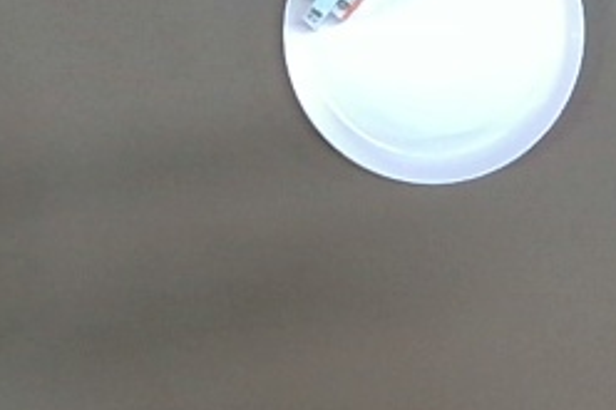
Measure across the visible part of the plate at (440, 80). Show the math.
True size ~ 18.3 cm
Edge pixels: (284, 32), (582, 32)
Apparent size = 582 - 284 = 298 px
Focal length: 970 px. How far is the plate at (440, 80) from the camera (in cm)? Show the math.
Depth = focal length * true size / apparent size = 970 * 18.3 / 298 = 59.6 cm
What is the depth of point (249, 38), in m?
0.610
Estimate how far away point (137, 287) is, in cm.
64.3
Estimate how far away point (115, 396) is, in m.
0.658
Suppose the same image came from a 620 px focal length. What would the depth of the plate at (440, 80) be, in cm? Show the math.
Depth = focal length * true size / apparent size = 620 * 18.3 / 298 = 38.1 cm
